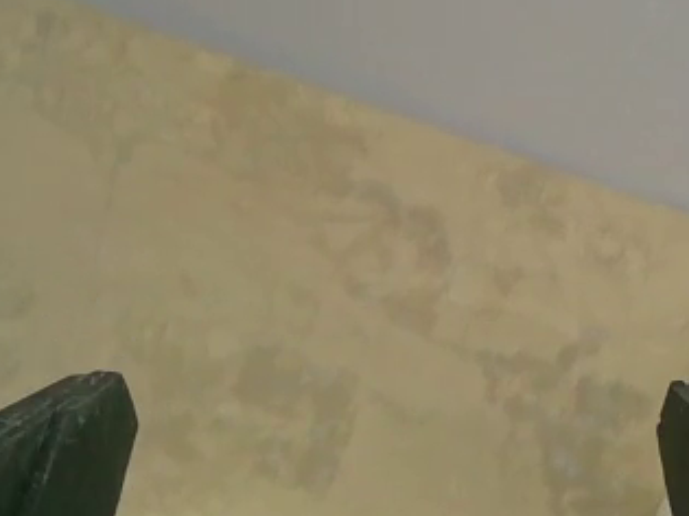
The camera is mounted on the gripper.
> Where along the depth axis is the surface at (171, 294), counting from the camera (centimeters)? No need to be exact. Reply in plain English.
From the lens, the surface at (171, 294) is about 56 cm away.
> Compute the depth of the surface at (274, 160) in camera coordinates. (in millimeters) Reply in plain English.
The surface at (274, 160) lies at roughly 639 mm from the camera.
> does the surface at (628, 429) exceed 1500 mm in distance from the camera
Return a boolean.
False
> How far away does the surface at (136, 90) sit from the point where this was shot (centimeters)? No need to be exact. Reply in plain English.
The estimated depth of the surface at (136, 90) from the camera is 63 cm.
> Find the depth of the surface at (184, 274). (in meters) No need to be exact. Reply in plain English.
Measured from the camera, the surface at (184, 274) is 0.57 m away.
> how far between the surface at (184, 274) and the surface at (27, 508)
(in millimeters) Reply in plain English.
Taking depth into account, the surface at (184, 274) and the surface at (27, 508) are 462 mm apart.
